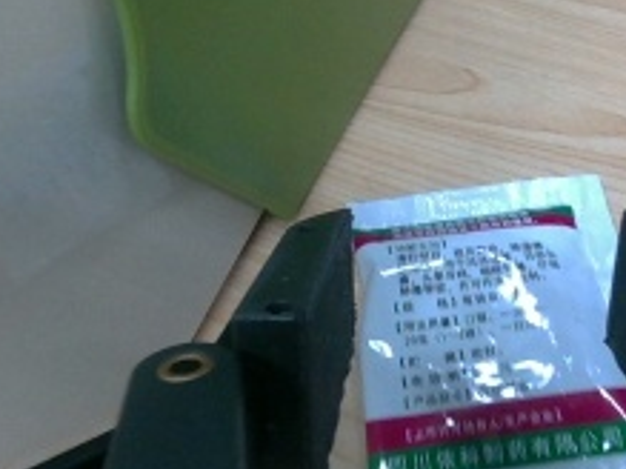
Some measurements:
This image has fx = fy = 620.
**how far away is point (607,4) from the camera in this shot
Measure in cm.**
20.3cm.

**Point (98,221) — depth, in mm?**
109mm.

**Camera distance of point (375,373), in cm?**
14.0cm.

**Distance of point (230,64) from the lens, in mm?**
123mm.

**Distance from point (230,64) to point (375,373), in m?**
0.072m.

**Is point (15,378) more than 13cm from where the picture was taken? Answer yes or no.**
No.

